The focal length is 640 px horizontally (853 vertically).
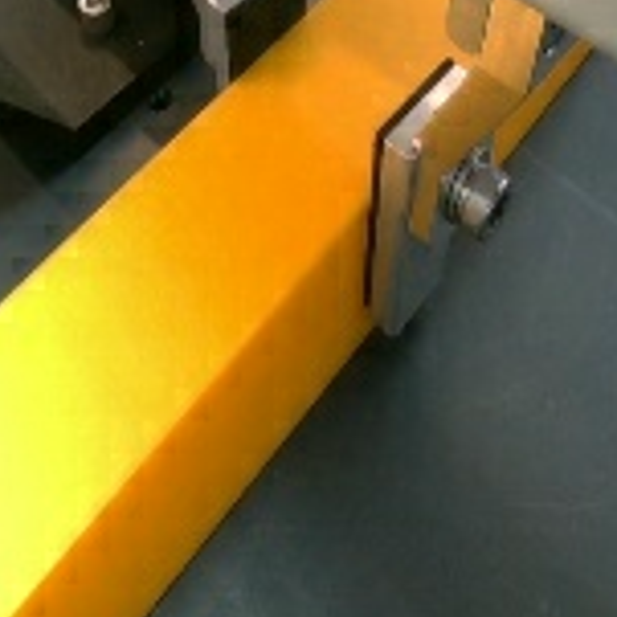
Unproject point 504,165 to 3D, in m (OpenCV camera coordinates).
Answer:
(0.053, -0.029, 0.174)

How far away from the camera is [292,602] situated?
0.124 meters

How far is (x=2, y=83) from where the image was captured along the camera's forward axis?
0.160 metres

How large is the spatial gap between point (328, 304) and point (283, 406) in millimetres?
18

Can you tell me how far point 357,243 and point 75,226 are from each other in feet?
0.276

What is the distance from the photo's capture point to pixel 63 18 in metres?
0.191

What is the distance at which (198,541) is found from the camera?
0.124 metres

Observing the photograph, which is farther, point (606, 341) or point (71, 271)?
point (606, 341)

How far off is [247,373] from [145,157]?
0.086 meters

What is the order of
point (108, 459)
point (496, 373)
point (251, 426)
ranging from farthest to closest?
point (496, 373) → point (251, 426) → point (108, 459)

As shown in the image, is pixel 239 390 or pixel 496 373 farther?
pixel 496 373

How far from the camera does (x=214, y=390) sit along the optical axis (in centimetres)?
10.2

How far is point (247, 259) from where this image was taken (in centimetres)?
11.1

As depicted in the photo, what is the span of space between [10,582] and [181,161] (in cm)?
6.3

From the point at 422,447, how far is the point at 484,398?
0.017m

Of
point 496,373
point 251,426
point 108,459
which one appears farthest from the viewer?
point 496,373

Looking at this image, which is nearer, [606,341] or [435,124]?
[435,124]

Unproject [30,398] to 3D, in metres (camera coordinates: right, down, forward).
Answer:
(-0.044, 0.011, 0.100)

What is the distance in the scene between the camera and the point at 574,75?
188 millimetres

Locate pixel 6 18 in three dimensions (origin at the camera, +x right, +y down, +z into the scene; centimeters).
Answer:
(-9.1, -6.5, 19.2)

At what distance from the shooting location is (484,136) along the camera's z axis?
106 mm

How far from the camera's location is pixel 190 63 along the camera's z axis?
192 mm
